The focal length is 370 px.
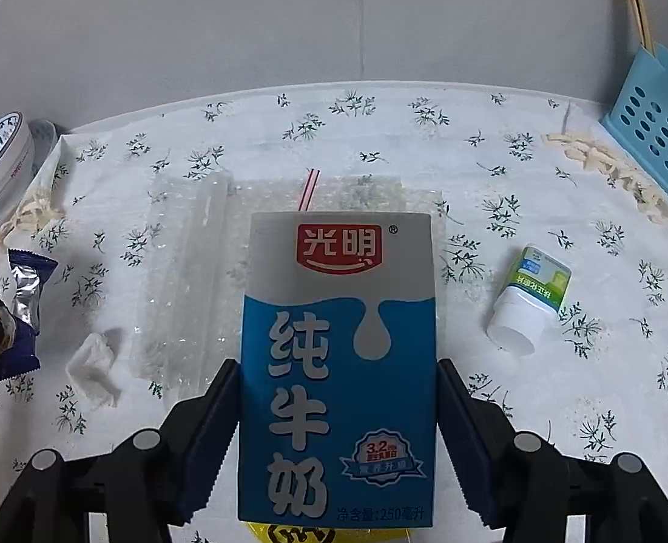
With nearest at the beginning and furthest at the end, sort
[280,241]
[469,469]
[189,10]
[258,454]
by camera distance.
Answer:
1. [469,469]
2. [258,454]
3. [280,241]
4. [189,10]

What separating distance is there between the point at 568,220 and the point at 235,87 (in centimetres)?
37.8

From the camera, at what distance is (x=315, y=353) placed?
0.113 meters

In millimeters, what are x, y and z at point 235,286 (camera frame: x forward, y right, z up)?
(277, -75, -11)

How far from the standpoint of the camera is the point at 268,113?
0.367 m

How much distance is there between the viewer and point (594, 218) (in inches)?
11.37

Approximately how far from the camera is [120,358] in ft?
0.839

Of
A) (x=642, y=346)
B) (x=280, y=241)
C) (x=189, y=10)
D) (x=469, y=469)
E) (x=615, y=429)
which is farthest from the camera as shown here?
(x=189, y=10)

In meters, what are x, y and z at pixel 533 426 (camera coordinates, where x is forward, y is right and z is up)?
(0.216, 0.138, -0.107)

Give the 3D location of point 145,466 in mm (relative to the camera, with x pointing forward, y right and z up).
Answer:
(65, -41, -41)

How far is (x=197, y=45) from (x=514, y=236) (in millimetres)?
367

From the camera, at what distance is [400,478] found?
0.330 feet

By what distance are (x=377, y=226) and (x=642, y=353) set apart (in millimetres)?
276

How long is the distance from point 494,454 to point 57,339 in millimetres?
345

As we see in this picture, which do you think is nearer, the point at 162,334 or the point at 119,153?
the point at 162,334

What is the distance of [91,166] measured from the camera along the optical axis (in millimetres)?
363

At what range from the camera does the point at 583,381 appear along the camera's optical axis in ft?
0.738

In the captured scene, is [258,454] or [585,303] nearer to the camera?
[258,454]

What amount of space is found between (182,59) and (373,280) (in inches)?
14.56

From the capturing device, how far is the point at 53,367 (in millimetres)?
252

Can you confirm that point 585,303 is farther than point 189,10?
No

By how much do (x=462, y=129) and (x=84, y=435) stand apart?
0.442 metres

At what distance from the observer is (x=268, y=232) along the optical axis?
5.02 inches
